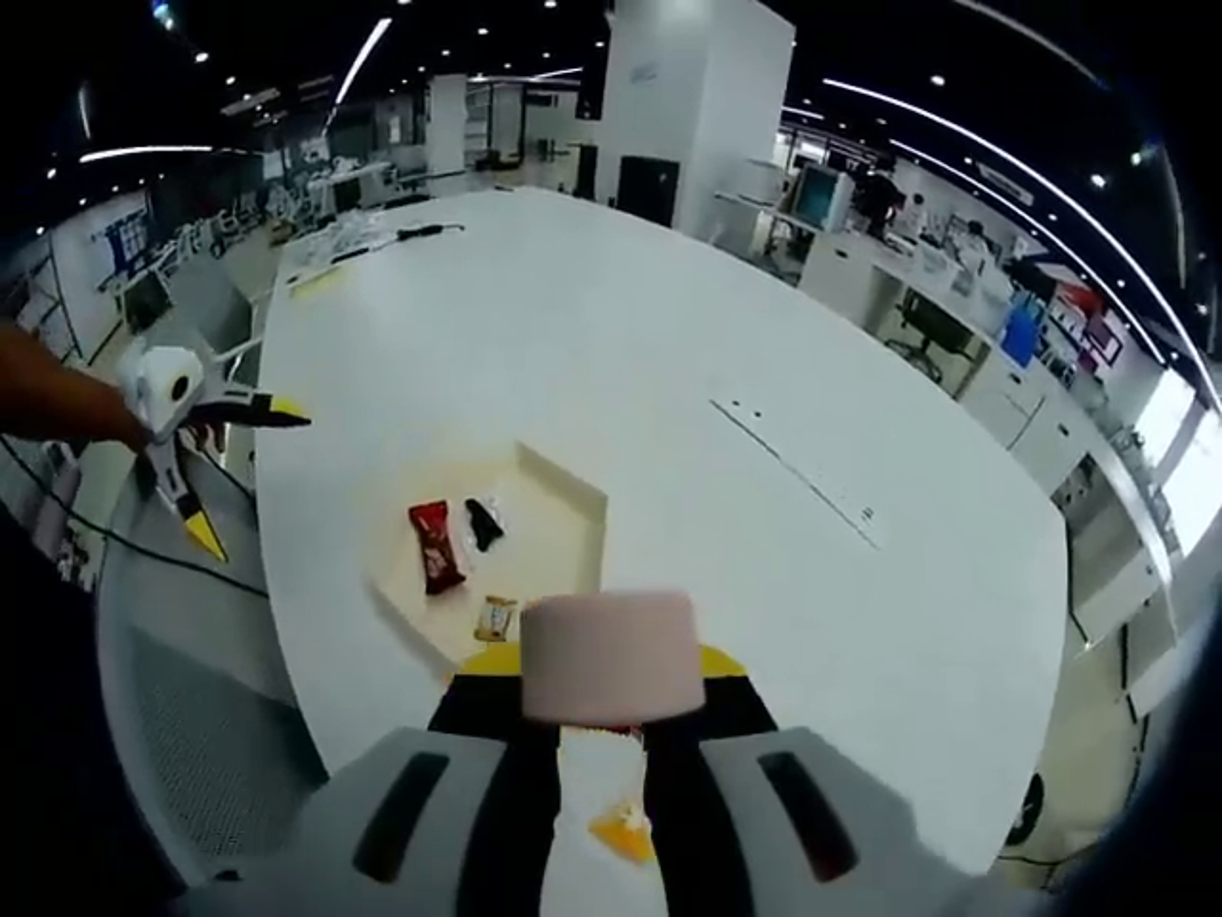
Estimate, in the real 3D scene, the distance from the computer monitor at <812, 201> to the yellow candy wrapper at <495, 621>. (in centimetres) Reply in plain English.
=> The Euclidean distance from the computer monitor at <812, 201> to the yellow candy wrapper at <495, 621> measures 258.8 cm.
